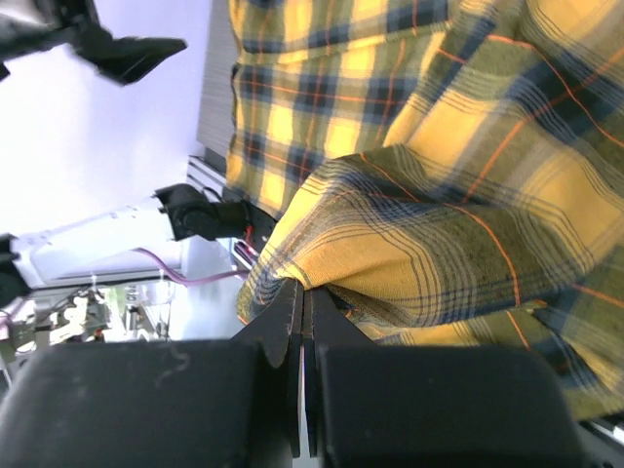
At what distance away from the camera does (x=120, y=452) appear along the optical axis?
29mm

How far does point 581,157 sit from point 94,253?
0.564 m

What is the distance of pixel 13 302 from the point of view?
47.6 centimetres

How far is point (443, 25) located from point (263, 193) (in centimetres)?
36.6

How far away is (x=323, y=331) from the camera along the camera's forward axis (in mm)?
81

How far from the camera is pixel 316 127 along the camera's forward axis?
1.692ft

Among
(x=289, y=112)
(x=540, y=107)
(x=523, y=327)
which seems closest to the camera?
(x=540, y=107)

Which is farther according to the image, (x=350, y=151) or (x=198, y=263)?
(x=198, y=263)

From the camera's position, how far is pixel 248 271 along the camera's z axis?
0.692m

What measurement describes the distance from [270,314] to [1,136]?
81.0 cm

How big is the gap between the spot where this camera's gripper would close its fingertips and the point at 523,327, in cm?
24.0

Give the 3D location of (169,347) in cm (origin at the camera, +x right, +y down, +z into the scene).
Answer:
(-1.3, 1.0, 3.4)

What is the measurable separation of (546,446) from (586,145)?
289 mm

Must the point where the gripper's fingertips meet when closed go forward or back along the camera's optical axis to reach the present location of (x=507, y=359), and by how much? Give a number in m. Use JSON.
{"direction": "back", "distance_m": 0.116}

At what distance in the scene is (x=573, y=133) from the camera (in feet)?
0.839

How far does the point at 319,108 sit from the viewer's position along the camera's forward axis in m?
0.507

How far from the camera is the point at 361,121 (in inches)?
17.63

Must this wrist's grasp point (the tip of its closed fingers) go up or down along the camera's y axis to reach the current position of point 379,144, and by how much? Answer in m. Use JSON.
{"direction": "up", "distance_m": 0.117}

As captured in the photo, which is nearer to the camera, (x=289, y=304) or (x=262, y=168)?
(x=289, y=304)

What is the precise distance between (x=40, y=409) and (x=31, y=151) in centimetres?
85.6

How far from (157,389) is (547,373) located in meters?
0.034

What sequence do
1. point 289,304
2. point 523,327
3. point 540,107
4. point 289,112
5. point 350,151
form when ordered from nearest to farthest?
point 289,304 < point 540,107 < point 523,327 < point 350,151 < point 289,112

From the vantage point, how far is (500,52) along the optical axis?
27.3 centimetres

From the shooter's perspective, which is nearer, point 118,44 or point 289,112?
point 118,44

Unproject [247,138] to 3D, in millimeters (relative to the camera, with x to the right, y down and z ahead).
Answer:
(-112, -160, 645)

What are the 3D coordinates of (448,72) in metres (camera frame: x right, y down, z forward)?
(0.107, -0.127, 0.299)

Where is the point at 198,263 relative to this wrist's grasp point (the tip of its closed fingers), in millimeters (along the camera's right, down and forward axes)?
(-263, 52, 730)
